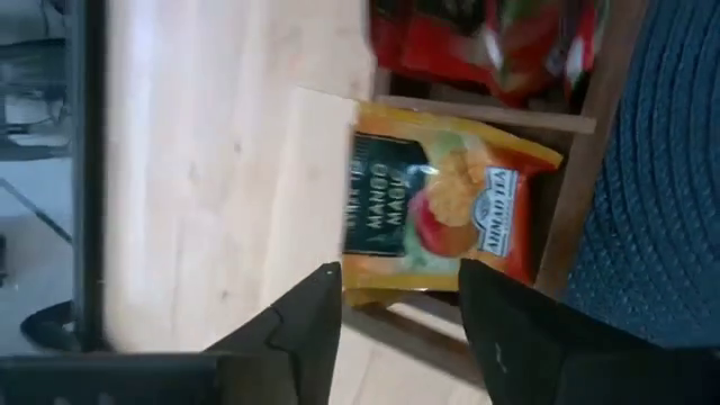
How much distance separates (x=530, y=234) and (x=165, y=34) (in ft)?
0.894

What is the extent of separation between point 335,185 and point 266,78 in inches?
3.10

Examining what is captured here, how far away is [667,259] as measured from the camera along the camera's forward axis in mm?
132

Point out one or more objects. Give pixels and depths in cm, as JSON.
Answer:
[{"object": "yellow-orange square tea sachet", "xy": [443, 212], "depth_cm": 12.2}]

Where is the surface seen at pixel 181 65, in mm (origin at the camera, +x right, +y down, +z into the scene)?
(-127, -98, 254)

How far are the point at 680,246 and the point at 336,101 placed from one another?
0.160 m

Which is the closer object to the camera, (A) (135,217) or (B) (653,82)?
(B) (653,82)

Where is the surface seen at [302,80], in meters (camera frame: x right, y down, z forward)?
(-0.034, -0.070, 0.204)

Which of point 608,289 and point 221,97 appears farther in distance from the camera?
point 221,97

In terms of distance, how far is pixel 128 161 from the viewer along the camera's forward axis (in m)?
0.307

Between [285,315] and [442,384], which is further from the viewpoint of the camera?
[442,384]

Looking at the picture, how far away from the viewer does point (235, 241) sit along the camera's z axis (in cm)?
25.5

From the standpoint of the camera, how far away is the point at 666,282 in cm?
13.3

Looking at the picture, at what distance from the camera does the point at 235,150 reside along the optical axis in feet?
0.787

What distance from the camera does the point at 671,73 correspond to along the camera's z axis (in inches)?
4.86

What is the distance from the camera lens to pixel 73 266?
0.355 meters

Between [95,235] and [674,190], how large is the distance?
0.430m

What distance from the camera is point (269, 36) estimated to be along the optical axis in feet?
0.692
